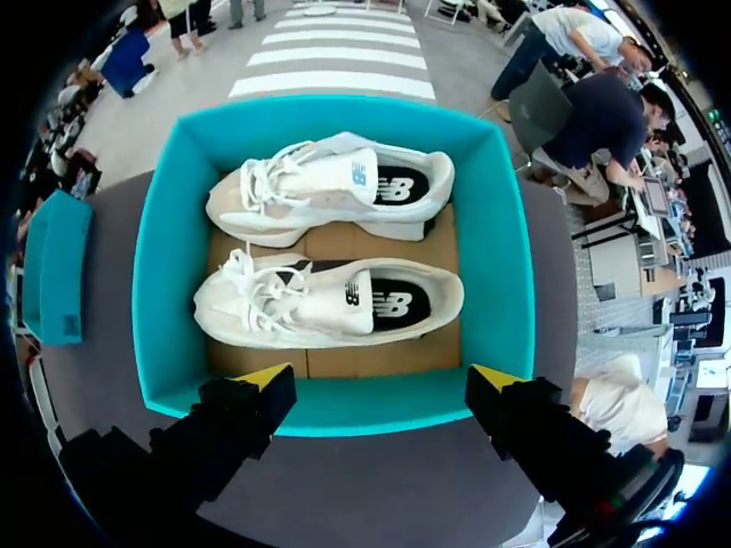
<question>Need depth of the point at (x=407, y=336) from the camera.
a) 75.3 cm b) 39.9 cm c) 11.2 cm d) 21.1 cm</question>
<answer>d</answer>
<question>Tell me the distance from the viewpoint to the point at (x=560, y=287).
a) 83.5 cm b) 38.0 cm</question>
<answer>b</answer>
<question>Which is closer to where the photo was taken from, the point at (x=482, y=277) or the point at (x=362, y=404)?
a) the point at (x=482, y=277) b) the point at (x=362, y=404)</question>
<answer>b</answer>
<question>Is it the case that the point at (x=246, y=207) is closer to the camera than the point at (x=472, y=444)?
a) Yes b) No</question>
<answer>a</answer>
<question>quick q: the point at (x=352, y=381) under 10 cm from the cam?
a) No b) Yes</question>
<answer>a</answer>
<question>How much distance lies between the point at (x=352, y=381) and the point at (x=560, y=287), point to point?
a) 13.9 cm b) 41.7 cm c) 24.0 cm d) 72.4 cm</question>
<answer>b</answer>
